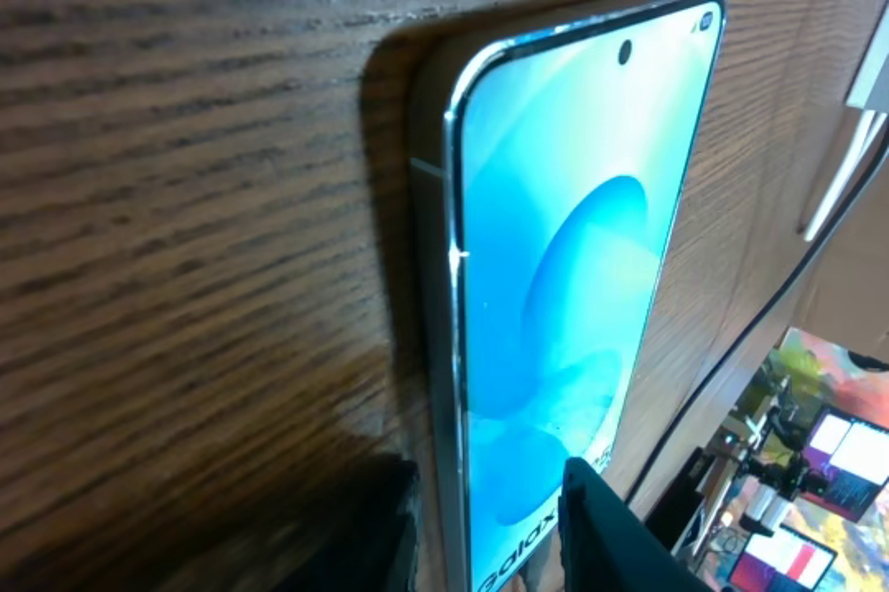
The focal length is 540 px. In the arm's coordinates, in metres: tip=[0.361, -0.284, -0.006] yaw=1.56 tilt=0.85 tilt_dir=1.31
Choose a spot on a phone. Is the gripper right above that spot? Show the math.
Phone: pixel (558, 104)
Spot straight below the gripper: (470, 472)
Gap right in the image ~ 0.016 m
Gap up in the image ~ 0.063 m
Image right, in the arm's axes = (cos(yaw), sin(yaw)) = (cos(1.56), sin(1.56)) = (0.011, 1.000)
Image up, in the arm's axes = (-sin(yaw), cos(yaw)) = (-1.000, 0.011)
Move = gap right * image right + gap up * image up = 0.016 * (0.011, 1.000) + 0.063 * (-1.000, 0.011) = (-0.063, 0.017) m
New position = tip + move = (0.361, -0.284) + (-0.063, 0.017) = (0.298, -0.267) m
Distance to move = sqrt((-0.063)**2 + 0.017**2) = 0.065 m
Lined up (within 0.02 m)? 0.065 >= 0.02, so no
